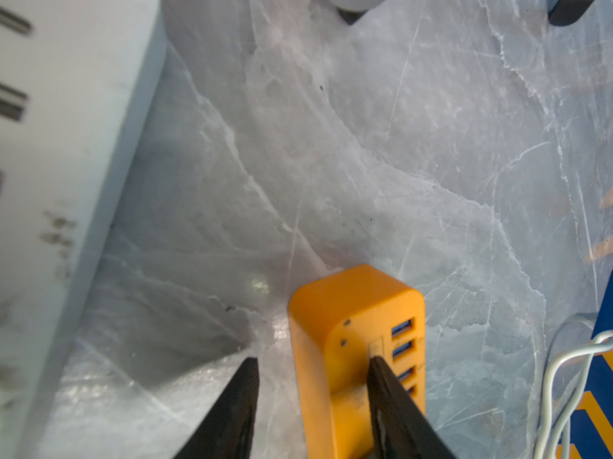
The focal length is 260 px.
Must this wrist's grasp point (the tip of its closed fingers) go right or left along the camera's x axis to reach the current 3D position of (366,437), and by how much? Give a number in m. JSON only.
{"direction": "right", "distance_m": 0.020}

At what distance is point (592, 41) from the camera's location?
19.1cm

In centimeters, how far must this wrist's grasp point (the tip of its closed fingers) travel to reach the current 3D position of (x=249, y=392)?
2.6

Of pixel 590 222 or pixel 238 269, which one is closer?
pixel 238 269

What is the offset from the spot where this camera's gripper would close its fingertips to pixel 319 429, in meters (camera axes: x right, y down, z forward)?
(0.002, 0.027, 0.010)

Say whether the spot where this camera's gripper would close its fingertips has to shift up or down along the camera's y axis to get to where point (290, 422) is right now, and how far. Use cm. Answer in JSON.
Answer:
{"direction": "down", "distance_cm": 3.8}

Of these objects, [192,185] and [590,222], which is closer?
[192,185]

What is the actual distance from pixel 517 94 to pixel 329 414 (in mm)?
202

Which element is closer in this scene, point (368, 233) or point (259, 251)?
point (259, 251)

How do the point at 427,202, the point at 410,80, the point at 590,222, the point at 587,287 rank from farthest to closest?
the point at 587,287, the point at 590,222, the point at 427,202, the point at 410,80

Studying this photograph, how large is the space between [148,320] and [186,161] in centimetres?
5.2

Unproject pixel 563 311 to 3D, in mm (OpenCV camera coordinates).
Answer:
(274, 82, 266)

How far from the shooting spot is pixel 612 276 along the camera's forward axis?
1.219 ft

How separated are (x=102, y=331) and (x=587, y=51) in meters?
0.340

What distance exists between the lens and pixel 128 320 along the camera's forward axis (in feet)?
0.284

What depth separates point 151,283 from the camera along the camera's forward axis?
8.7 centimetres

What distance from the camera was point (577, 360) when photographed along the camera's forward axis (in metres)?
0.319

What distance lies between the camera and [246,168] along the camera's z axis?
94mm

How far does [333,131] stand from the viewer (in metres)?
0.106

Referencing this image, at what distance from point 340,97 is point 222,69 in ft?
0.152

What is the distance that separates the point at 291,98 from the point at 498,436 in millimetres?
337

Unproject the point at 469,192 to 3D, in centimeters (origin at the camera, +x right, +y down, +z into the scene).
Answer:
(10.1, -2.2, 15.6)

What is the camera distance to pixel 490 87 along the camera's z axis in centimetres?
14.6

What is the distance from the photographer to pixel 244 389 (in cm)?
7.7

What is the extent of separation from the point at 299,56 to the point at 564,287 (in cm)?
33.0

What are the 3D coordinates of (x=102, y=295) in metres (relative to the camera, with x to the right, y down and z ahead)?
(-0.063, 0.019, 0.082)

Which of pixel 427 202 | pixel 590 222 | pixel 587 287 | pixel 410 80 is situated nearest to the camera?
pixel 410 80
